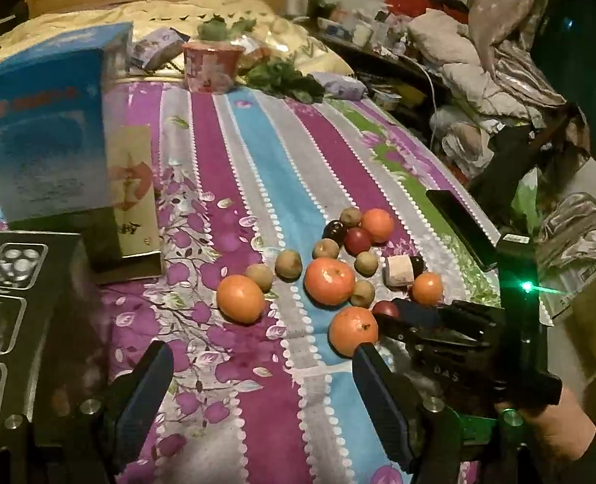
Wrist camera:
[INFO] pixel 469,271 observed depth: 14.2 in.
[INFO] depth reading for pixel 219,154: 15.2 in.
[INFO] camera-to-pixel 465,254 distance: 15.0 in.
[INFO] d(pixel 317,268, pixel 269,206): 4.2 in.
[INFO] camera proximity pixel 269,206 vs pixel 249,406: Pixel 249,406.
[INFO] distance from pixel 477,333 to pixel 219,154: 14.6 in.
